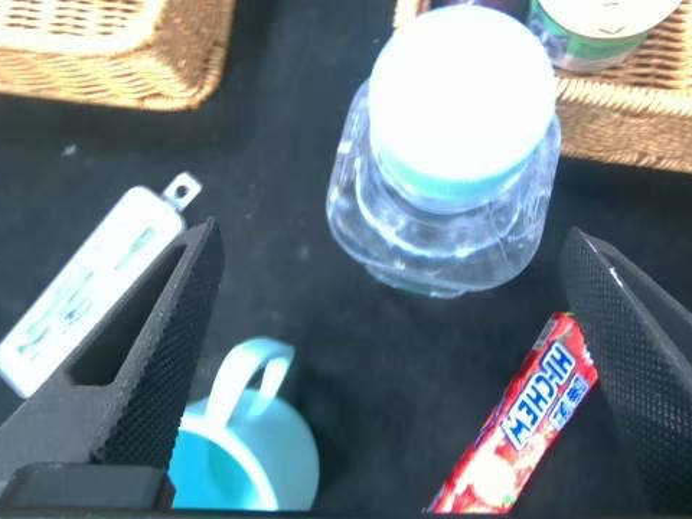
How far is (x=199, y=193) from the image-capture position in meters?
0.267

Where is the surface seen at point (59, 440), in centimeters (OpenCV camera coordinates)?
(-4.1, 2.6, 6.7)

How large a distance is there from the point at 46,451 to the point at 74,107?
0.910 ft

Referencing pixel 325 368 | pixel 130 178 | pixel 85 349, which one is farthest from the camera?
pixel 130 178

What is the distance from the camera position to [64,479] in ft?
0.202

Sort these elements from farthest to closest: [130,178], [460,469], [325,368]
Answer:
[130,178] > [325,368] > [460,469]

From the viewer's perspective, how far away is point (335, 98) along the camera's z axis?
0.861 ft

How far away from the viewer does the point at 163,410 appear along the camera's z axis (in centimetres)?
8.6

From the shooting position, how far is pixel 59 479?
0.062m

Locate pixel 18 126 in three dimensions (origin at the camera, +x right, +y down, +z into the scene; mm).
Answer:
(-200, -81, 288)

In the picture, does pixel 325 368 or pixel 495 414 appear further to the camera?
pixel 325 368

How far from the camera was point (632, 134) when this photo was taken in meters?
0.208

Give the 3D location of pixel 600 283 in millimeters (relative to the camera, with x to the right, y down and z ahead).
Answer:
(59, 6, 106)

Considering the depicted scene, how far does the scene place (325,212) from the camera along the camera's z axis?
0.255 m

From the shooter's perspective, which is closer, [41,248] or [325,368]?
[325,368]

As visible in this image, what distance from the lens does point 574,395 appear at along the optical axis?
211 mm

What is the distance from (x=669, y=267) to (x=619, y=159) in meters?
0.060

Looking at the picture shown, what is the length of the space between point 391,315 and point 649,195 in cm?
14.5

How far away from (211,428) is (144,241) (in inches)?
5.48

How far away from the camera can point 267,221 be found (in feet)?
0.850

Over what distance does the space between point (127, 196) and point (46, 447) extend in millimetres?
220

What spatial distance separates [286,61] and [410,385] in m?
0.193
